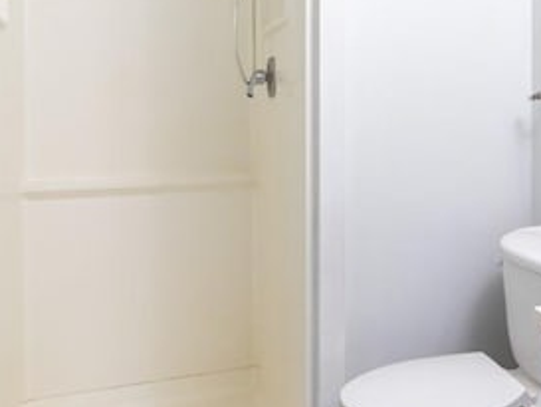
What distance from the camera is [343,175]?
1486 millimetres

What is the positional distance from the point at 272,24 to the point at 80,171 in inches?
38.4

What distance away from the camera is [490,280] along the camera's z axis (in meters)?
1.62

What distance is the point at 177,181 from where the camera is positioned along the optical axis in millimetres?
2377

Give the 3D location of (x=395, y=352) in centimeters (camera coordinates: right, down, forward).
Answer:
(38, 43, 162)

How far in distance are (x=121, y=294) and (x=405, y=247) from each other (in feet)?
4.21

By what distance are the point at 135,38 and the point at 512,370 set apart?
1.85 metres

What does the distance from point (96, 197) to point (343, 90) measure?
126cm

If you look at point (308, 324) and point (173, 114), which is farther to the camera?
point (173, 114)

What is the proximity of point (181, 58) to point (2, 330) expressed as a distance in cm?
114

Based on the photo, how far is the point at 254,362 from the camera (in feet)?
8.15

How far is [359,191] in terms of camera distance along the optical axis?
153 centimetres

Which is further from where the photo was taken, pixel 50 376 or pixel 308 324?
pixel 50 376

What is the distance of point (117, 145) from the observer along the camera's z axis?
2368mm

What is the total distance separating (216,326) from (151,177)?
680 millimetres

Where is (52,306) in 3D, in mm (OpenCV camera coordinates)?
(-784, 364, 2368)

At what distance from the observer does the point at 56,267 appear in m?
2.35

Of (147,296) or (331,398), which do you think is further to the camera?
(147,296)

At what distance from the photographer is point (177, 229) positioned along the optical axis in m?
2.40

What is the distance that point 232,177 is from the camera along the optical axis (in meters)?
2.41

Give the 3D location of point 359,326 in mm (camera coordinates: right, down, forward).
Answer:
(265, 344, 1589)
